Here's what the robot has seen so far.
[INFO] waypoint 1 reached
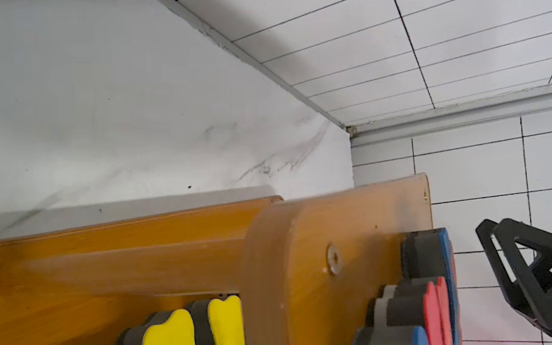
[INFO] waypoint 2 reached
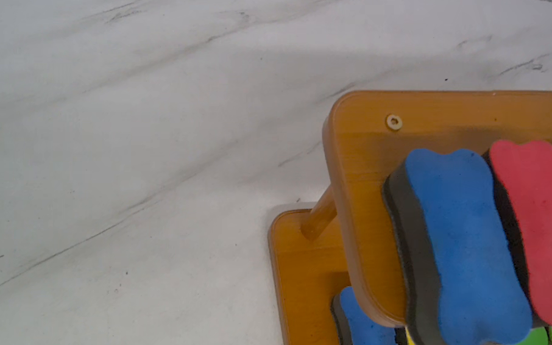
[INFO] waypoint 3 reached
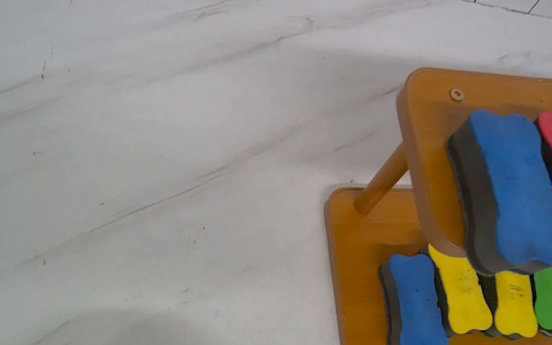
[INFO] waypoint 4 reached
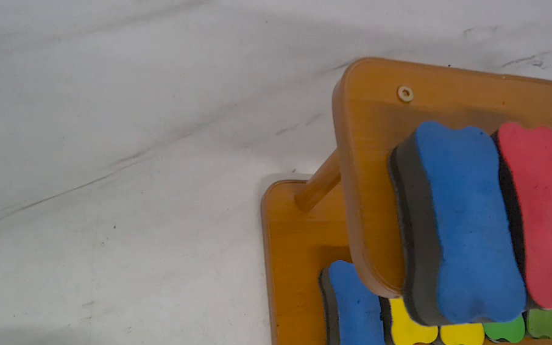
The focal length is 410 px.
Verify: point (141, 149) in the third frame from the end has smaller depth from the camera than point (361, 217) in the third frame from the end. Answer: nope
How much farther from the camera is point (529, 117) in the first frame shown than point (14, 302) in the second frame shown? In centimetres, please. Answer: 39.3 cm
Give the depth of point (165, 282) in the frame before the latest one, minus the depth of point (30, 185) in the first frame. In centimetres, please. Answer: 9.5 cm
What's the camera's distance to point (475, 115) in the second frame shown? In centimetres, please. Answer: 19.4 cm
